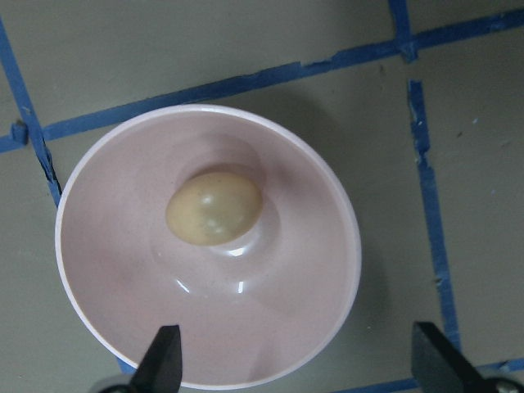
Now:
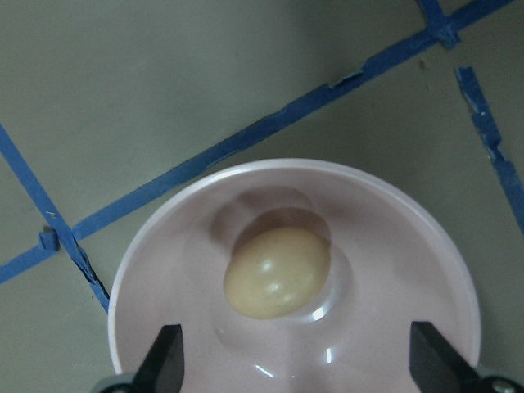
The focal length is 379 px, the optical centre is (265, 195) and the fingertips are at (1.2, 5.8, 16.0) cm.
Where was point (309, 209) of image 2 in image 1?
[256, 162]
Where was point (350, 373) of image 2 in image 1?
[256, 305]
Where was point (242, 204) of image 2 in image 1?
[199, 143]
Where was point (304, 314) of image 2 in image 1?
[229, 249]
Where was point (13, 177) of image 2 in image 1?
out of view
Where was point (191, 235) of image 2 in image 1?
[148, 158]
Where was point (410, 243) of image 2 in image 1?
[328, 214]
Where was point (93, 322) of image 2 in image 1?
[44, 216]
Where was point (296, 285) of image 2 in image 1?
[227, 222]
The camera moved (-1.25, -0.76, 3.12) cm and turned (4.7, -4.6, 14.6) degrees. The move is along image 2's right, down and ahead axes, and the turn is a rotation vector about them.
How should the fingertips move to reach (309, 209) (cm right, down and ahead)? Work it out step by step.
In image 1: (256, 162)
Lens distortion: small
With the camera's turn undone = (256, 162) rotated by (-4.7, 4.6, -14.6) degrees = (282, 192)
Disparity in x = 282 - 309 = -27 px
Pixels from centre = 282 - 265 = 17 px
Depth = (focal length × move right - pixels from centre × move ahead) / disparity = (379 × (-1.25) - 17 × 3.12) / (-27) = (-473.75 - 53.04) / (-27) = -526.79 / (-27) = 19.5 cm
Right of the camera = (x - centre x) × depth / focal length = (309 - 265) × 19.5 / 379 = 2.3 cm
Down from the camera = (y - centre y) × depth / focal length = (209 - 195) × 19.5 / 379 = 0.7 cm
From the fingertips = (right, down, depth) - fingertips = (2.3, 0.7, 19.5) - (1.2, 5.8, 16.0) = (1.1, -5.1, 3.5) cm
Between the fingers? no
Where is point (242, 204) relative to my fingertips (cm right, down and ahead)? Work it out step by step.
In image 1: (199, 143)
Lens distortion: small
With the camera's turn undone = (199, 143) rotated by (-4.7, 4.6, -14.6) degrees = (223, 189)
Disparity in x = 223 - 242 = -19 px
Pixels from centre = 223 - 265 = -42 px
Depth = (focal length × move right - pixels from centre × move ahead) / disparity = (379 × (-1.25) - (-42) × 3.12) / (-19) = (-473.75 - (-131.04)) / (-19) = -342.71 / (-19) = 18.0 cm
Right of the camera = (x - centre x) × depth / focal length = (242 - 265) × 18.0 / 379 = -1.1 cm
Down from the camera = (y - centre y) × depth / focal length = (204 - 195) × 18.0 / 379 = 0.4 cm
From the fingertips = (right, down, depth) - fingertips = (-1.1, 0.4, 18.0) - (1.2, 5.8, 16.0) = (-2.3, -5.4, 2.0) cm
Between the fingers? no
